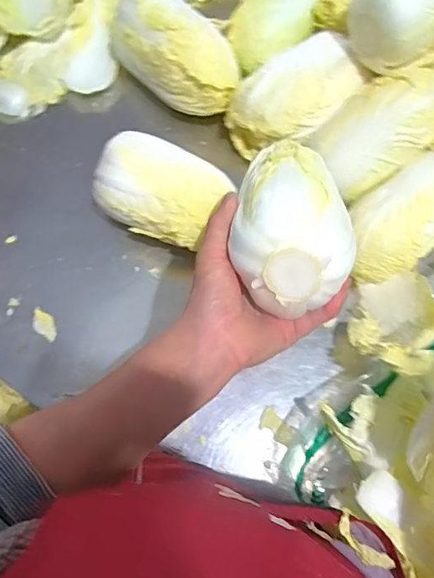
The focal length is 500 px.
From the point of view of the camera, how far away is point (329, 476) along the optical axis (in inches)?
19.76

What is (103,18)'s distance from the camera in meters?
0.724

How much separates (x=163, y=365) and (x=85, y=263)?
1.053ft

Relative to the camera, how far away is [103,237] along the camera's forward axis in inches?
24.60

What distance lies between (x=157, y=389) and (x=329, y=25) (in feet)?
1.769

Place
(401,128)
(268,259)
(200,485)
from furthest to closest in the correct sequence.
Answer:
(401,128) → (268,259) → (200,485)

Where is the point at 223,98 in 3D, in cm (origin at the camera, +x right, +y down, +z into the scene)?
(1.0, -23.1, 63.4)

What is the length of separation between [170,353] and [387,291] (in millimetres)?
346

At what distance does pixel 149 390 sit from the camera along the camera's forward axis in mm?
326

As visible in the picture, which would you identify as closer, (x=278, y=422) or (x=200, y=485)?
(x=200, y=485)

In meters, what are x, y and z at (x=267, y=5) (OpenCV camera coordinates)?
(0.062, -0.338, 0.627)

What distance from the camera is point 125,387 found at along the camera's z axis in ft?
1.068

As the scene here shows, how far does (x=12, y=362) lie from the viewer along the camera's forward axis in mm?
582

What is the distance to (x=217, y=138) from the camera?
693mm

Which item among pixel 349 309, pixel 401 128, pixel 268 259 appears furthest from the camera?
pixel 349 309

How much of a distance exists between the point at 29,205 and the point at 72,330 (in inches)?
6.78

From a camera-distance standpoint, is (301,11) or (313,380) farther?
(301,11)

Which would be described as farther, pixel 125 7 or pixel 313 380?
pixel 125 7

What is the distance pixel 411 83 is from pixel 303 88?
124 mm

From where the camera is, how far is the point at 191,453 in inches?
21.12

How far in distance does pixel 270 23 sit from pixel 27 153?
34.4 cm

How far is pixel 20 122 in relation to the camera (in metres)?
0.690

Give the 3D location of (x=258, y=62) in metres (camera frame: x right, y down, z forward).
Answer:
(0.053, -0.280, 0.643)
